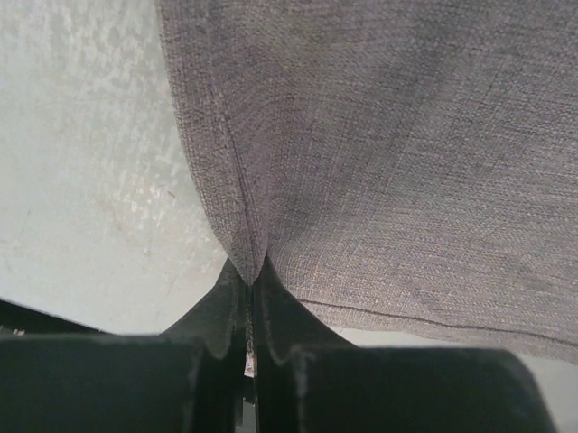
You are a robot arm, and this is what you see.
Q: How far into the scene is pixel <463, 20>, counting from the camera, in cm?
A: Estimated at 9.4 cm.
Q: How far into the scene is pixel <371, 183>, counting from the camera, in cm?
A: Estimated at 12.7 cm.
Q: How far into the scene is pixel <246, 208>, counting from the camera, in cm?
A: Estimated at 12.6 cm.
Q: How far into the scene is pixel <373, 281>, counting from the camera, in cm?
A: Estimated at 16.1 cm.
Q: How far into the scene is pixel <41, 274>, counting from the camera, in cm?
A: Estimated at 17.0 cm.
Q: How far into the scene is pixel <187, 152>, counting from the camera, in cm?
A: Estimated at 11.8 cm.
